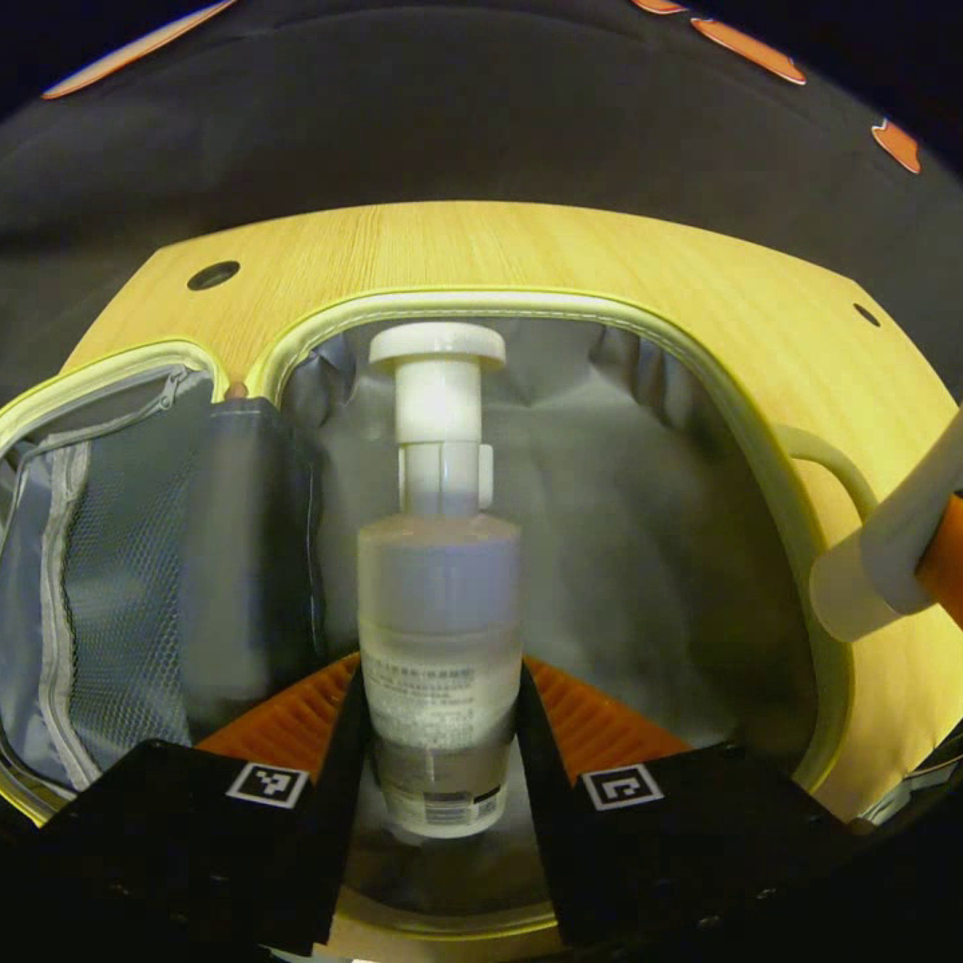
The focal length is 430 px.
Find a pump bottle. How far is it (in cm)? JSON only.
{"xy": [439, 629], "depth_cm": 9.8}
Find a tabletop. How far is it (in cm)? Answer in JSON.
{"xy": [526, 246], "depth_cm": 36.2}
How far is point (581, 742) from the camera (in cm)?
8.3
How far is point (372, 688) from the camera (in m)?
0.108
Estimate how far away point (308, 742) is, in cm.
8.3
